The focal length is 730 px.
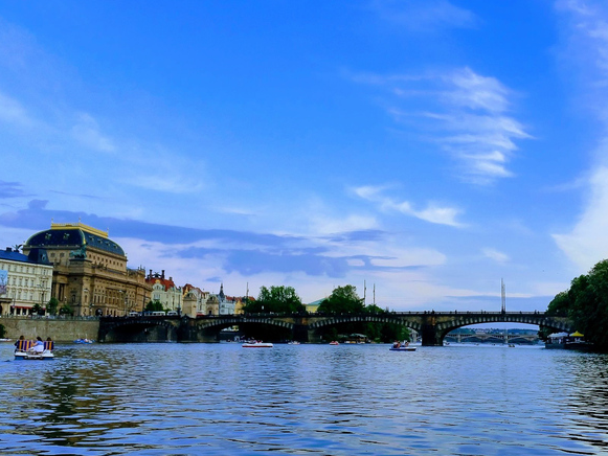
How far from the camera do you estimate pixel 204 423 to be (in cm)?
2204

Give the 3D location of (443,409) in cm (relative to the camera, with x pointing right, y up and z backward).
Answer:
(517, -674, -2685)

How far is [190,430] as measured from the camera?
2027 centimetres

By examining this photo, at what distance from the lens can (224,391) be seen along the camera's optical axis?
34189mm

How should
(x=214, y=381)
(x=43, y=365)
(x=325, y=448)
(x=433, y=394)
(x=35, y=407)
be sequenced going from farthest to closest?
1. (x=43, y=365)
2. (x=214, y=381)
3. (x=433, y=394)
4. (x=35, y=407)
5. (x=325, y=448)

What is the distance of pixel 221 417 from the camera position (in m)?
23.5

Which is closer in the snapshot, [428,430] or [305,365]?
[428,430]

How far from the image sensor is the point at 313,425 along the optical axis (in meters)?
22.0

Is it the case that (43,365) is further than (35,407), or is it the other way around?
(43,365)

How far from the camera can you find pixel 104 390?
33.3m

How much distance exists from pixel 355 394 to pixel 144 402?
33.1ft

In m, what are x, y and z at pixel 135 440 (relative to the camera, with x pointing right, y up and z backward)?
(-4.19, -5.30, -18.19)

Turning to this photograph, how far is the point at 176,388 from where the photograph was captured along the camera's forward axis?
35.7 meters

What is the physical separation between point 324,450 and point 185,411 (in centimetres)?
916

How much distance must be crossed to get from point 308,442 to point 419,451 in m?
2.87

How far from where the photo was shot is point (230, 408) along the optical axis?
26.5 m

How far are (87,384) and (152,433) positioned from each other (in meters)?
19.1

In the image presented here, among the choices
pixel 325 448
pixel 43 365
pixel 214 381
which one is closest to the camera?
pixel 325 448

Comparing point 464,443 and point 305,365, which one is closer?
point 464,443

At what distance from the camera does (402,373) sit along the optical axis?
52397 millimetres

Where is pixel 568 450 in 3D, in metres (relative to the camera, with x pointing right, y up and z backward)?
(6.39, -5.37, -17.39)

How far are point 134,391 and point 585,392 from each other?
2131cm

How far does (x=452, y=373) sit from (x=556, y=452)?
3668 centimetres
